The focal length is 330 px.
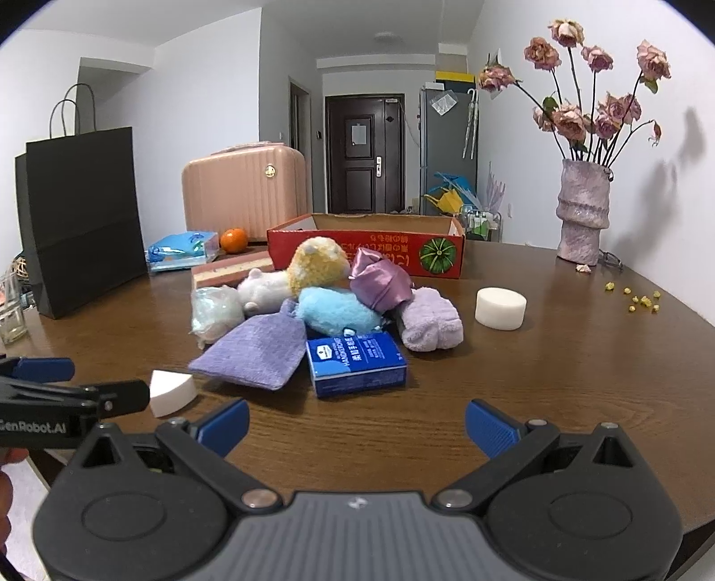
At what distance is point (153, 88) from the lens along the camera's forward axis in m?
2.368

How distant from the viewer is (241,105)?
2438 millimetres

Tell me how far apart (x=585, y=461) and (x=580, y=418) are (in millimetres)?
203

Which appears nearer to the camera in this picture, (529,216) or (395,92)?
(529,216)

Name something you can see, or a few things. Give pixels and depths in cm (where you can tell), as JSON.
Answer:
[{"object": "yellow plush toy", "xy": [317, 266], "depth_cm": 33.8}, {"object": "blue tissue pack", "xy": [355, 358], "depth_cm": 26.2}, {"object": "red cardboard box", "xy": [347, 243]}]

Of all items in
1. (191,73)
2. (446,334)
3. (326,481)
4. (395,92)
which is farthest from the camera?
(395,92)

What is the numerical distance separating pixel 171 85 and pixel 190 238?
3265mm

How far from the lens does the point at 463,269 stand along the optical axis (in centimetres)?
56.6

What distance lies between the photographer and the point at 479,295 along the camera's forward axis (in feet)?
1.223

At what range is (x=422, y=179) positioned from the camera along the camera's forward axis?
118.84 inches

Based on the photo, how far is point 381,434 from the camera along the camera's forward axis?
0.221 m

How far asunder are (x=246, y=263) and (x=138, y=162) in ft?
12.218

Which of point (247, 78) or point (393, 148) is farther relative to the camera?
point (393, 148)

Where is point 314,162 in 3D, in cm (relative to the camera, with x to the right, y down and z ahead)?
(-61.2, -221.3, 416.6)

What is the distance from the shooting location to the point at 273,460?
0.649 ft

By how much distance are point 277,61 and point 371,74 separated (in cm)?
192.2

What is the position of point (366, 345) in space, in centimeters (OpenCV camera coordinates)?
(0.6, 1.9, 27.8)

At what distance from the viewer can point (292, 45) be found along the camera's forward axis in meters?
2.785
